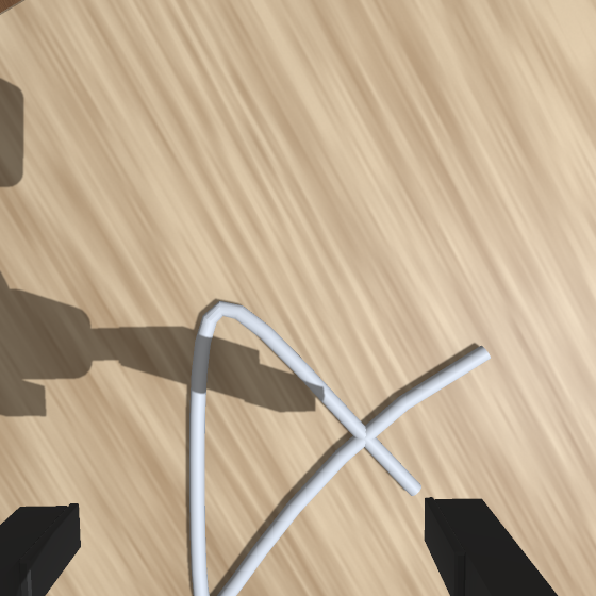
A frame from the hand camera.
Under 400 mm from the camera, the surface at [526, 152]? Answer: yes
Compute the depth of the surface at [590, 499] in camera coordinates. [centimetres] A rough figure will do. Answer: roughly 20 cm
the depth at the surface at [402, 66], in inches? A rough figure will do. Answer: roughly 7 in
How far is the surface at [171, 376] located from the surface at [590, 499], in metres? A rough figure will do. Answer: roughly 0.17 m
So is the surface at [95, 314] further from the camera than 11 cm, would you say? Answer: yes
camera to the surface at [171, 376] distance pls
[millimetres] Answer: roughly 196 mm
